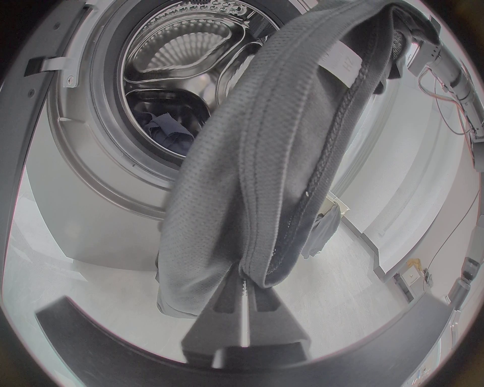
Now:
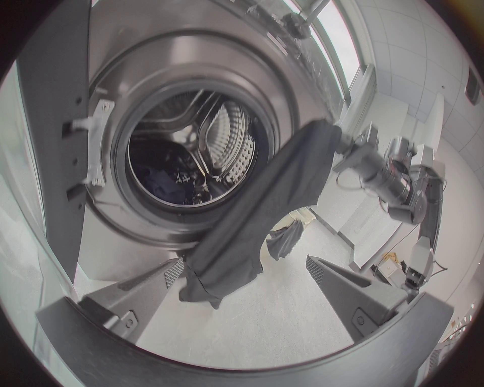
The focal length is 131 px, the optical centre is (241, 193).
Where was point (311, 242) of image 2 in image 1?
[337, 242]
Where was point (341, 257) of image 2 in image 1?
[364, 262]
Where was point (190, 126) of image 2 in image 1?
[210, 74]
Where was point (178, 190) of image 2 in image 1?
[183, 133]
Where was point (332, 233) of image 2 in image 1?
[356, 235]
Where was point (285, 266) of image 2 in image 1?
[312, 267]
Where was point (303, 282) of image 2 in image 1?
[331, 286]
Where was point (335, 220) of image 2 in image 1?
[362, 220]
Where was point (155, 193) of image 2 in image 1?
[151, 134]
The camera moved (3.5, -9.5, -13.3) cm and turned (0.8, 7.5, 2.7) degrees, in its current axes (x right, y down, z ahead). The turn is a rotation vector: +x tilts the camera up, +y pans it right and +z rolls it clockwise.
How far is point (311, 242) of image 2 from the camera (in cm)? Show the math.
Match in image 1: (337, 242)
Lens distortion: too large to triangulate
Depth: about 135.9 cm
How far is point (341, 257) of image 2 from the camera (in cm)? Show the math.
Match in image 1: (364, 262)
Lens distortion: too large to triangulate
Depth: about 140.4 cm
